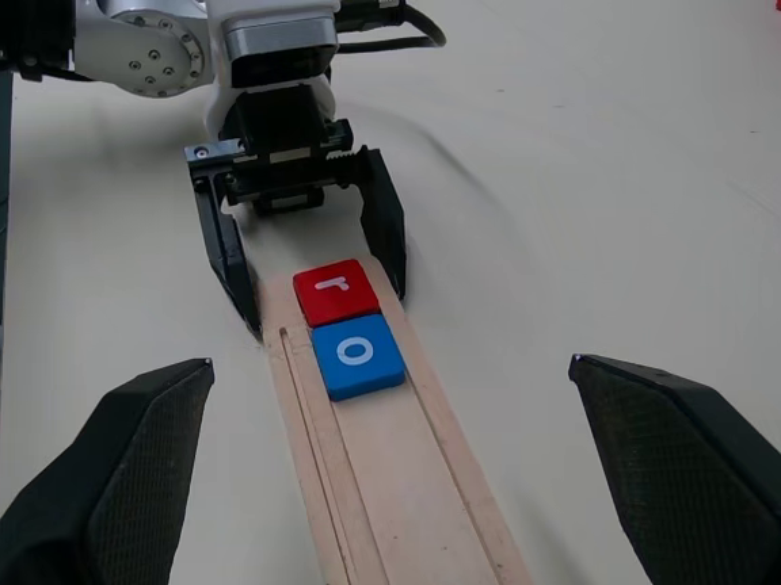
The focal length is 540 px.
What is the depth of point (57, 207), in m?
0.285
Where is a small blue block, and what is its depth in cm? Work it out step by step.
Pixel: (361, 362)
Opposite edges: (319, 366), (396, 346)
Apparent size = √((396 − 319)² + (366 − 346)²) = 80 px
Real size ≈ 3.2 cm
Depth = focal length × real size ÷ apparent size = 540 × 3.2 ÷ 80 = 21.6 cm
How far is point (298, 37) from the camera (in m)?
0.190
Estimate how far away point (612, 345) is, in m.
0.230
